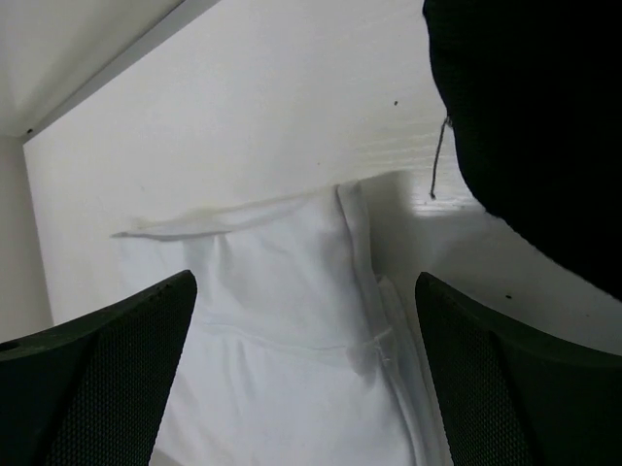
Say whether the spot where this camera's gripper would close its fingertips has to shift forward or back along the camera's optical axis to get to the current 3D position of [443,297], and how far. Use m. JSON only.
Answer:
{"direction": "back", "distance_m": 0.034}

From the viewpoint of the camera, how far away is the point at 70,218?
51.3 centimetres

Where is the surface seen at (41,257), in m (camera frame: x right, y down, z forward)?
(-0.533, 0.053, 0.722)

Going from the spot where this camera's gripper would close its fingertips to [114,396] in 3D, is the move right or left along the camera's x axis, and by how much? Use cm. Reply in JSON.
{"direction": "left", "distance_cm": 4.3}

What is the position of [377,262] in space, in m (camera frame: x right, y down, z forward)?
(0.026, 0.015, 0.172)

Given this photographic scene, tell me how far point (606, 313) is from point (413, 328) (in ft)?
0.229

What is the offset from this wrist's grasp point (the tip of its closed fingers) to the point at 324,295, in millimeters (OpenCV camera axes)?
(8, 14, 42)

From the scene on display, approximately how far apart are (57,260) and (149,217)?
1.255 ft

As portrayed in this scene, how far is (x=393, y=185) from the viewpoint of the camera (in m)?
0.161

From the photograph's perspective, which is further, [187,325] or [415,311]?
[415,311]

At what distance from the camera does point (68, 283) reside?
22.49 inches

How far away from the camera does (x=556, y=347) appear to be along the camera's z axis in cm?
7.7

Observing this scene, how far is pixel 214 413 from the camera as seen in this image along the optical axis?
0.295 metres

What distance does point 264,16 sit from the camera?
19.9 centimetres

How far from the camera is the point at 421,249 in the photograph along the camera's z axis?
156mm

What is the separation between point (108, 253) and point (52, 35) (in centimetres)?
21.7

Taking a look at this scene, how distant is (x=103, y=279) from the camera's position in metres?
0.447

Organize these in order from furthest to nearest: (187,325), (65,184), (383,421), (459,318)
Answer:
1. (65,184)
2. (383,421)
3. (187,325)
4. (459,318)

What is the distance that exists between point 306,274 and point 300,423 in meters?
0.096

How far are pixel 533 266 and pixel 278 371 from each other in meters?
0.162

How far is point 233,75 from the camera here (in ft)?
0.733

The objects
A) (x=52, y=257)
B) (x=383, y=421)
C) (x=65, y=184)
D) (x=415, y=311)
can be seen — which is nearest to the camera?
(x=415, y=311)

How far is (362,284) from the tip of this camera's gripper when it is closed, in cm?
3.4

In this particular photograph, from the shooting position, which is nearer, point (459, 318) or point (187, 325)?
point (459, 318)

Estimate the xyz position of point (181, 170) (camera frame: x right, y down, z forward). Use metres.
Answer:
(-0.103, -0.044, 0.282)

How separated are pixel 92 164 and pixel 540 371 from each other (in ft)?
1.527

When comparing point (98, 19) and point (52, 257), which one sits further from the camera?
point (52, 257)
